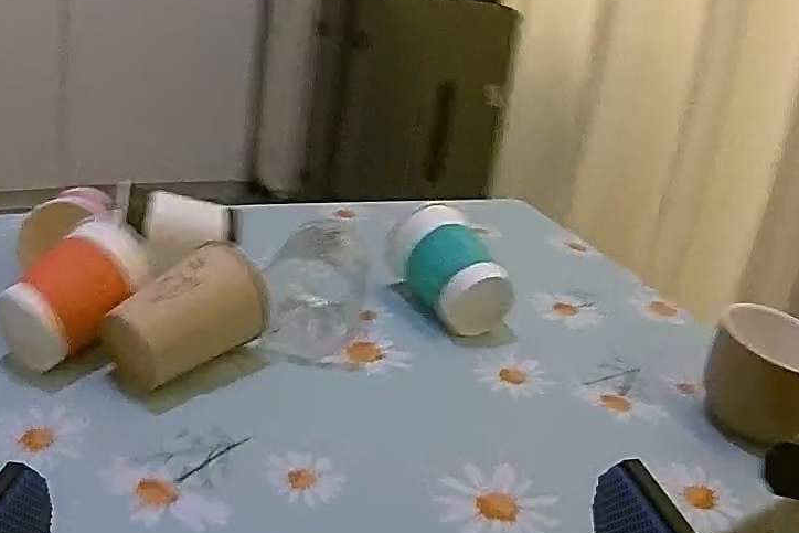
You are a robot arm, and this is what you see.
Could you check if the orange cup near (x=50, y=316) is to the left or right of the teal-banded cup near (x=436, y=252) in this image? Left.
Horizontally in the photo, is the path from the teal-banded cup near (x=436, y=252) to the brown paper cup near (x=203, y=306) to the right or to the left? Left.
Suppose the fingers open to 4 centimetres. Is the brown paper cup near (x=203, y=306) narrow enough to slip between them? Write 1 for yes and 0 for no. 0
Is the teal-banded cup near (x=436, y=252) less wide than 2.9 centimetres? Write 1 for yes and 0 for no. 0
